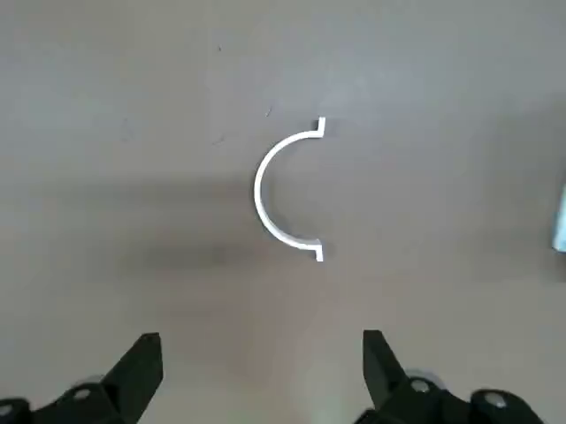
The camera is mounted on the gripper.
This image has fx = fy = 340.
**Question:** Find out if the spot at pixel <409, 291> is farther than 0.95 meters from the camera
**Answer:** no

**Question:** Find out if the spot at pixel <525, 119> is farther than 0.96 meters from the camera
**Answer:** no

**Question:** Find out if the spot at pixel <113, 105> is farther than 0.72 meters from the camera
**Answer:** no

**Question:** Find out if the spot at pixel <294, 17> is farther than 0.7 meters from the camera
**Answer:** no

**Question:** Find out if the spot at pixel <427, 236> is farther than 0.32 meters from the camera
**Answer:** yes

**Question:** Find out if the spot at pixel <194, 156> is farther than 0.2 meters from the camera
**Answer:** yes

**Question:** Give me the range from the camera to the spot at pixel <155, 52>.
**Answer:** 0.430 meters

